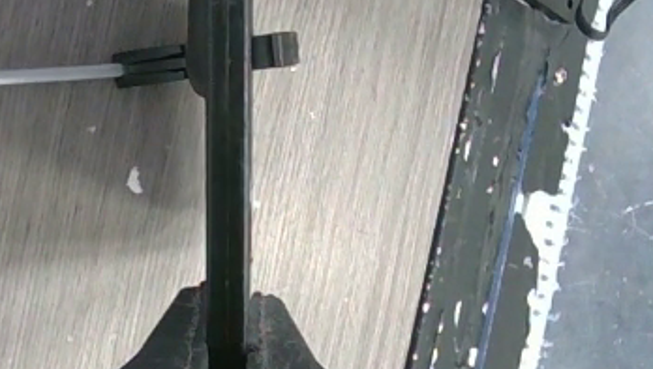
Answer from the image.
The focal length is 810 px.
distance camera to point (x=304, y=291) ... 37.6 centimetres
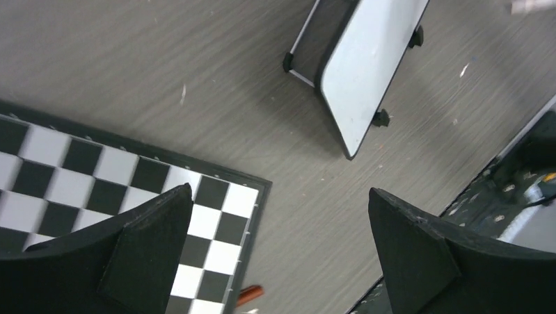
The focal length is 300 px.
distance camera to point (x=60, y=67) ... 34.0 centimetres
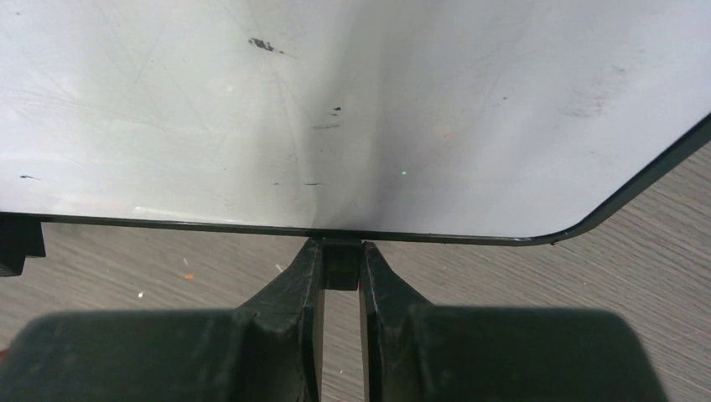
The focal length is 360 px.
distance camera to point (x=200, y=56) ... 7.9 centimetres
